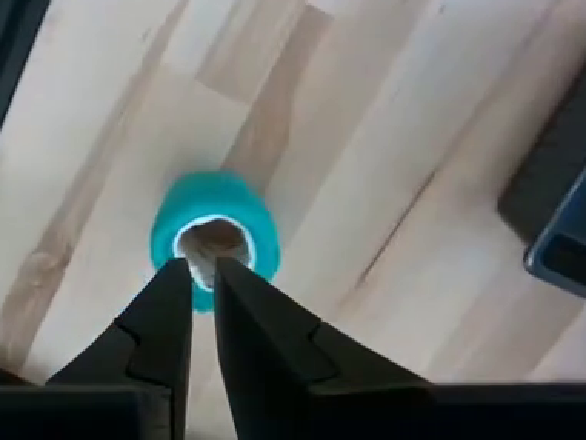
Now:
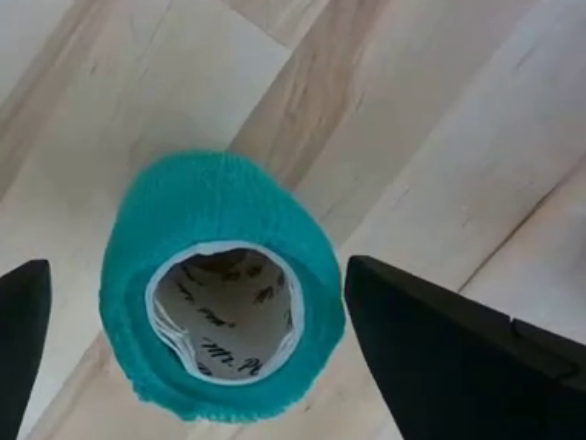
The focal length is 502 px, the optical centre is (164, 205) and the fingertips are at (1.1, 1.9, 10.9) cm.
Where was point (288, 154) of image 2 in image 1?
[259, 166]
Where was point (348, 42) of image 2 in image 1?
[284, 99]
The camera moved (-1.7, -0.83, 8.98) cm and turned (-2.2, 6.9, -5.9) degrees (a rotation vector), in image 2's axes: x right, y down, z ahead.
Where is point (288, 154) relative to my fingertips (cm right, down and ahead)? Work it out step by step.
Match in image 1: (259, 166)
Lens distortion: small
With the camera's turn undone = (259, 166) rotated by (2.2, -6.9, 5.9) degrees = (202, 154)
Disparity in x = 202 - 288 = -86 px
Pixels from centre = 202 - 164 = 38 px
Depth = (focal length * move right - pixels from centre * move ahead) / disparity = (502 * (-1.7) - 38 * 8.98) / (-86) = (-853.4 - 341.24) / (-86) = -1194.64 / (-86) = 13.9 cm
Right of the camera = (x - centre x) * depth / focal length = (288 - 164) * 13.9 / 502 = 3.4 cm
Down from the camera = (y - centre y) * depth / focal length = (154 - 205) * 13.9 / 502 = -1.4 cm
From the fingertips = (right, down, depth) - fingertips = (3.4, -1.4, 13.9) - (1.1, 1.9, 10.9) = (2.3, -3.3, 3.0) cm
Would closing now pinch that exact spot? no
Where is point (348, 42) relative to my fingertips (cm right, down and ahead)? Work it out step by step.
Match in image 1: (284, 99)
Lens distortion: small
With the camera's turn undone = (284, 99) rotated by (2.2, -6.9, 5.9) degrees = (233, 91)
Disparity in x = 233 - 348 = -115 px
Pixels from centre = 233 - 164 = 69 px
Depth = (focal length * move right - pixels from centre * move ahead) / disparity = (502 * (-1.7) - 69 * 8.98) / (-115) = (-853.4 - 619.62) / (-115) = -1473.02 / (-115) = 12.8 cm
Right of the camera = (x - centre x) * depth / focal length = (348 - 164) * 12.8 / 502 = 4.7 cm
Down from the camera = (y - centre y) * depth / focal length = (42 - 205) * 12.8 / 502 = -4.2 cm
From the fingertips = (right, down, depth) - fingertips = (4.7, -4.2, 12.8) - (1.1, 1.9, 10.9) = (3.6, -6.1, 1.9) cm
Would closing now pinch that exact spot? no
